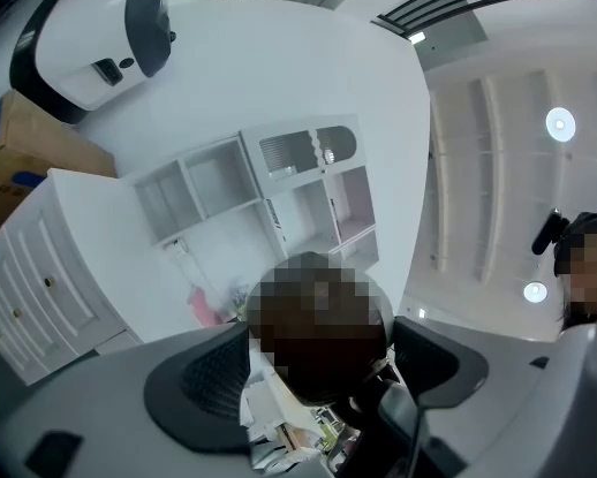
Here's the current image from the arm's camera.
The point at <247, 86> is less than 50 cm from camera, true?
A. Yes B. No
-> B
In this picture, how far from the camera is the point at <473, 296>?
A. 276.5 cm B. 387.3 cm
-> B
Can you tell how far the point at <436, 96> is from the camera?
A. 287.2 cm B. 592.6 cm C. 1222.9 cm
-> A
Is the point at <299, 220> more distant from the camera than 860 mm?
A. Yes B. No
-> A
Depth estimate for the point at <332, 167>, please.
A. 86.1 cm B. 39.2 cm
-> A
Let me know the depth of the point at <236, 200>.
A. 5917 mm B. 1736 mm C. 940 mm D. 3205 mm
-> C
